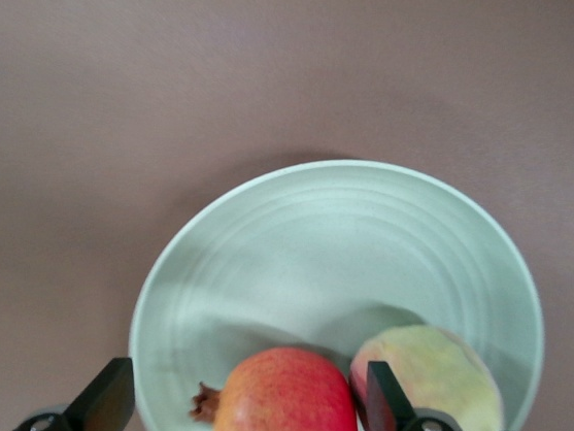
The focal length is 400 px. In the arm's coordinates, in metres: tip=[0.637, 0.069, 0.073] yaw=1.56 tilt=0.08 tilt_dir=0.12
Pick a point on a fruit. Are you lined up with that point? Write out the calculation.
Fruit: at (282, 412)
Going straight down, the gripper lands at: (258, 304)
Error right in the picture ≈ 0.012 m
Error up in the picture ≈ -0.024 m
Picture right, in the arm's axes = (cos(yaw), sin(yaw)) = (cos(1.56), sin(1.56)) = (0.011, 1.000)
Picture up, in the arm's axes = (-sin(yaw), cos(yaw)) = (-1.000, 0.011)
Move = error right × picture right + error up × picture up = 0.012 × (0.011, 1.000) + (-0.024) × (-1.000, 0.011) = (0.024, 0.012) m
New position = tip + move = (0.637, 0.069) + (0.024, 0.012) = (0.661, 0.081) m
Length of the move = √(0.024² + 0.012²) = 0.027 m
Lined up (within 0.02 m)? 0.027 ≥ 0.02, so no
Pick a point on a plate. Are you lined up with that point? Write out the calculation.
Plate: at (322, 254)
Going straight down, the gripper lands at: (258, 304)
Error right in the picture ≈ 0.037 m
Error up in the picture ≈ 0.029 m
Picture right, in the arm's axes = (cos(yaw), sin(yaw)) = (cos(1.56), sin(1.56)) = (0.011, 1.000)
Picture up, in the arm's axes = (-sin(yaw), cos(yaw)) = (-1.000, 0.011)
Move = error right × picture right + error up × picture up = 0.037 × (0.011, 1.000) + 0.029 × (-1.000, 0.011) = (-0.029, 0.037) m
New position = tip + move = (0.637, 0.069) + (-0.029, 0.037) = (0.608, 0.106) m
Length of the move = √((-0.029)² + 0.037²) = 0.047 m
Lined up (within 0.02 m)? 0.047 ≥ 0.02, so no
